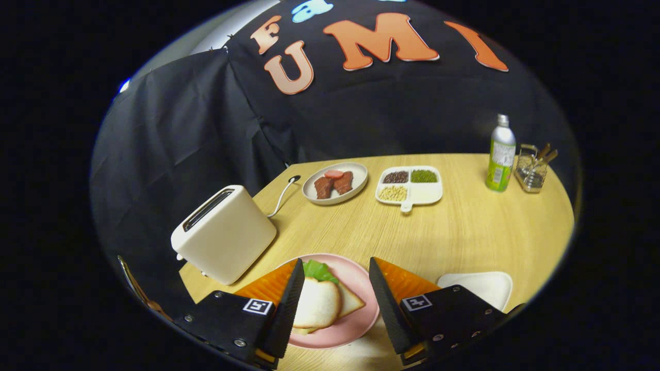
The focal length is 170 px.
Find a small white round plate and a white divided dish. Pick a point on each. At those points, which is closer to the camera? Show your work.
Small white round plate: pixel (347, 166), depth ≈ 56.8 cm
White divided dish: pixel (423, 192), depth ≈ 33.9 cm
Compare the depths: 33.9 < 56.8
Closer: white divided dish
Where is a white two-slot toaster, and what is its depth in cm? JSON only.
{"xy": [223, 236], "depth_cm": 25.8}
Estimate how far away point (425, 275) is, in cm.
19.6
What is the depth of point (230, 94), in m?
0.762
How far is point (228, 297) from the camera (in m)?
0.058
